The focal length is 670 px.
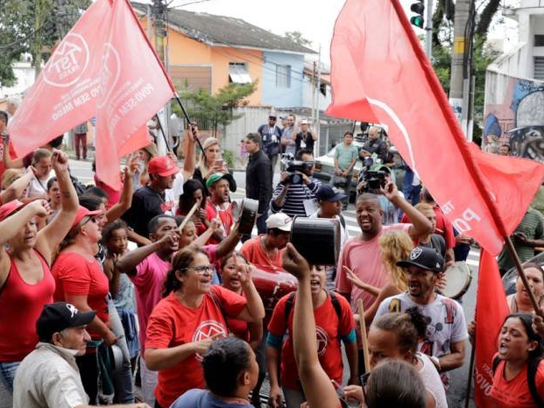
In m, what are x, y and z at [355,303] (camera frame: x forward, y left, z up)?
(5.50, -0.68, -0.81)

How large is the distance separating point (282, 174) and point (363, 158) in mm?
6730

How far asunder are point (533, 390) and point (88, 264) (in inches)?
114

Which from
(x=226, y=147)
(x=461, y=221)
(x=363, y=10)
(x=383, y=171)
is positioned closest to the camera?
(x=461, y=221)

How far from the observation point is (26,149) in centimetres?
561

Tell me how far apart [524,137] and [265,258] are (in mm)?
11164

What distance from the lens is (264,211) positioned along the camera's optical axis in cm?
957

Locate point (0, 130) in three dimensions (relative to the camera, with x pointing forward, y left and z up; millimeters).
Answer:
(8967, 3729, 1018)

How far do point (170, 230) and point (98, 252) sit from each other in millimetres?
677

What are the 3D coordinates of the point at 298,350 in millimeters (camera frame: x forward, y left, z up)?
(2609, -101, -573)

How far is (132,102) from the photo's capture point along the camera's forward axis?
19.5 feet

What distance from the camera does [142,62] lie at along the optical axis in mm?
6073

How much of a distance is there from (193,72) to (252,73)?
3.93 meters

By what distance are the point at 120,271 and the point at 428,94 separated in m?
2.58

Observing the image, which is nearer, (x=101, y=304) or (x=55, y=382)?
(x=55, y=382)

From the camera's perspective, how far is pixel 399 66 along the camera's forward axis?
159 inches

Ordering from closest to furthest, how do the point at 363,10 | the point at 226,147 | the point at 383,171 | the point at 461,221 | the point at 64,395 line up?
the point at 64,395, the point at 461,221, the point at 363,10, the point at 383,171, the point at 226,147

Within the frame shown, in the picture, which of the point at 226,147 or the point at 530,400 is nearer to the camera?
the point at 530,400

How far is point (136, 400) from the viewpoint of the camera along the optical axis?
4974mm

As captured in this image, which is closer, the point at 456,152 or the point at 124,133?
the point at 456,152

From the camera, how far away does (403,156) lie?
399 cm

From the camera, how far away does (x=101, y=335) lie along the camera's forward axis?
4657 millimetres

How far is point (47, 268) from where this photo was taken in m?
4.37
